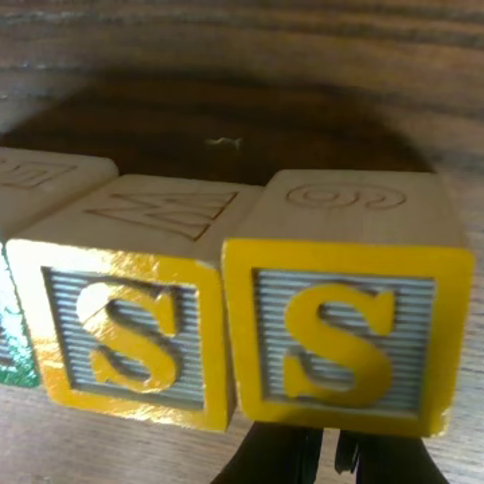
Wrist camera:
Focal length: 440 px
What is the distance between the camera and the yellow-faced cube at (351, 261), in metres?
0.05 metres
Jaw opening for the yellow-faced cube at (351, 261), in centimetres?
3 centimetres
